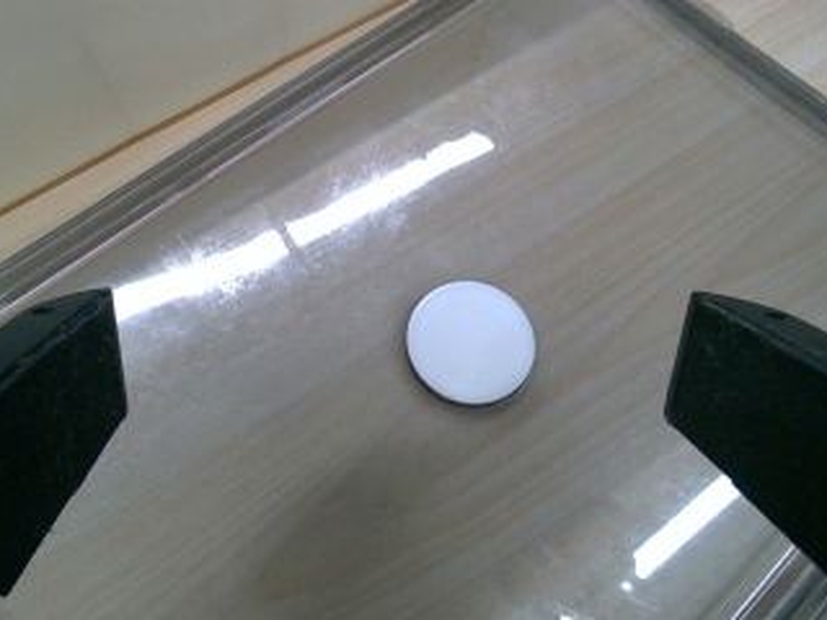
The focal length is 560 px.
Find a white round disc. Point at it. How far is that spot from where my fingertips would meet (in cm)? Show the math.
Where the fingertips would meet: at (406, 320), depth ~ 11.2 cm
White round disc: at (469, 331), depth ~ 15.7 cm
Forward = object depth - fingertip depth = 15.7 - 11.2 = 4.5 cm
Right of the fingertips ~ 2.1 cm
Down from the fingertips ~ 0.4 cm
Total distance = sqrt(forward**2 + right**2 + down**2) = sqrt(4.5**2 + 2.1**2 + 0.4**2) = 5.0 cm
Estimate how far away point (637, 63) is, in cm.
19.6
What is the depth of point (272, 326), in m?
0.163
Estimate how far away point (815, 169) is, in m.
0.181
